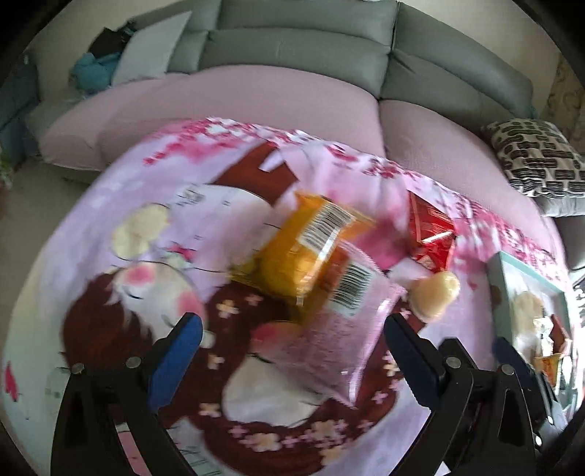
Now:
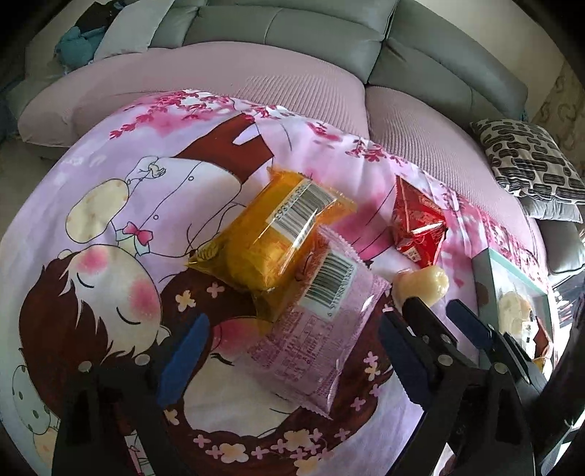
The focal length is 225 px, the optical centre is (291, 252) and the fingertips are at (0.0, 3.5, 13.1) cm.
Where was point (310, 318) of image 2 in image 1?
[336, 318]
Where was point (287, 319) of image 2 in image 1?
[316, 320]
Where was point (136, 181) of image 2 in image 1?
[176, 205]
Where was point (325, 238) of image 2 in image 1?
[347, 251]
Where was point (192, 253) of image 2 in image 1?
[232, 268]
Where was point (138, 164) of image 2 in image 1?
[175, 190]
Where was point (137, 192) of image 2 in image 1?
[177, 215]
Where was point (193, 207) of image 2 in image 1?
[230, 228]
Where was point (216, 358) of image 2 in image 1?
[254, 357]
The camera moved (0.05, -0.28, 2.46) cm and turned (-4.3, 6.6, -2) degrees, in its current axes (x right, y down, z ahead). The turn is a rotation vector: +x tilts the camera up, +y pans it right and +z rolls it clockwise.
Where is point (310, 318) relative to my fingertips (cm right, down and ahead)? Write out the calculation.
Match in image 1: (336, 318)
Lens distortion: too large to triangulate
Depth ≈ 11.0 cm
Right of the camera = (x - centre x) × depth / focal length = (310 - 291) × 11.0 / 225 = 0.9 cm
Down from the camera = (y - centre y) × depth / focal length = (318 - 252) × 11.0 / 225 = 3.2 cm
Offset = (right, down, depth) - fingertips = (0.9, 3.2, 11.0) - (0.0, 3.5, 13.1) = (0.9, -0.3, -2.1) cm
If I closed now, would that point be between the fingertips? yes
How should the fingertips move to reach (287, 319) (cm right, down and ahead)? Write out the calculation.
Match in image 1: (316, 320)
Lens distortion: small
With the camera's turn undone = (316, 320) rotated by (4.3, -6.6, 2) degrees = (288, 302)
Disparity in y = 302 - 319 = -17 px
Pixels from centre = 302 - 252 = 50 px
Depth = (focal length × move down - pixels from centre × move ahead) / disparity = (225 × (-0.28) - 50 × 2.46) / (-17) = (-63 - 123) / (-17) = -186 / (-17) = 10.9 cm
Right of the camera ≈ -0.2 cm
Down from the camera ≈ 3.4 cm
Offset = (right, down, depth) - fingertips = (-0.2, 3.4, 10.9) - (0.0, 3.5, 13.1) = (-0.2, -0.1, -2.2) cm
If I closed now, would that point be between the fingertips? yes
